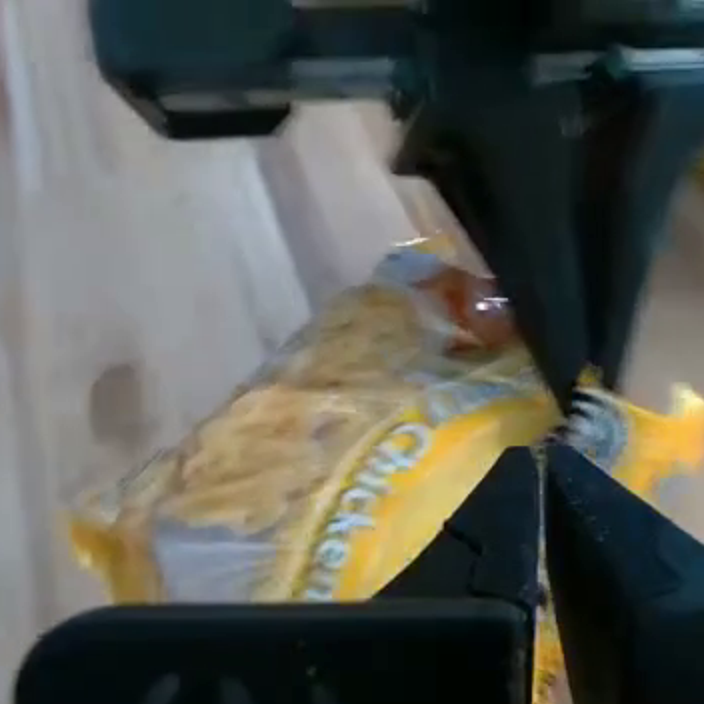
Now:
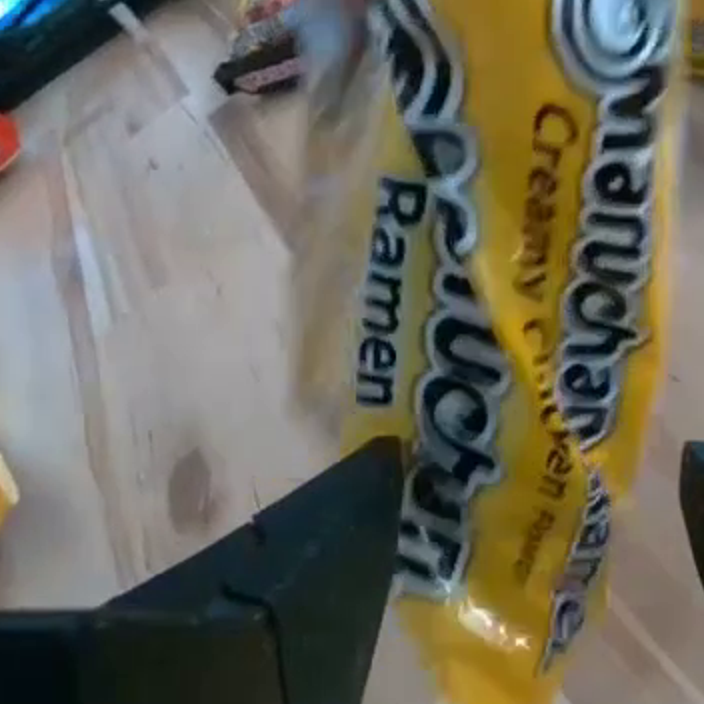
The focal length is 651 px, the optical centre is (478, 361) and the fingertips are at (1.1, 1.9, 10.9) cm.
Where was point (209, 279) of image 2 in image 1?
[168, 184]
